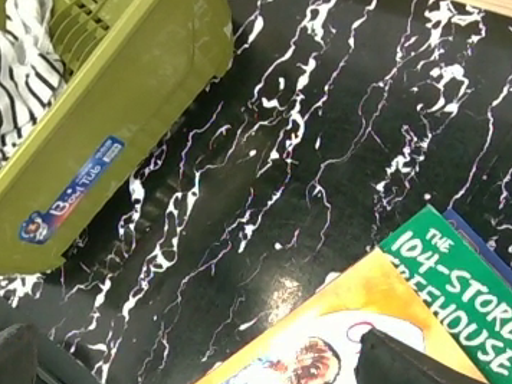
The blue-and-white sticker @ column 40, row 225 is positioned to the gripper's left.
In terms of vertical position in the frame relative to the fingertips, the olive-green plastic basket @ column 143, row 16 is further up.
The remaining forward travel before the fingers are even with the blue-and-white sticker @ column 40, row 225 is 0.25 m.
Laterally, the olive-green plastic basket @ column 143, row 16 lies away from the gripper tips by 0.03 m to the left.
